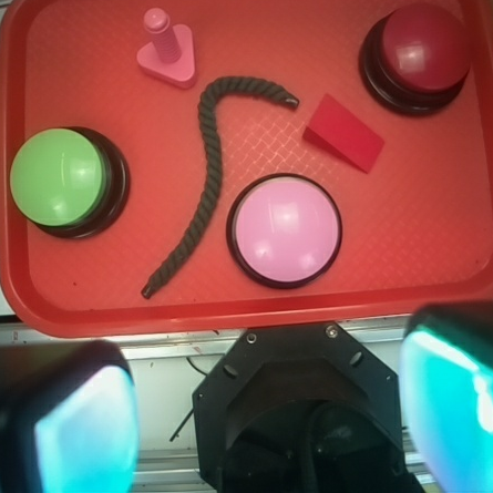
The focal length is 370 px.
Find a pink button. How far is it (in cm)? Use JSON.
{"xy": [285, 230], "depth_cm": 25.4}
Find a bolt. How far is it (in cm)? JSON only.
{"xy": [166, 50], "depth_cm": 27.2}
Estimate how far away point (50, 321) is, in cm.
27.2
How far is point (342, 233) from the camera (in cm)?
28.9
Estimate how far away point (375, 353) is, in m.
0.281
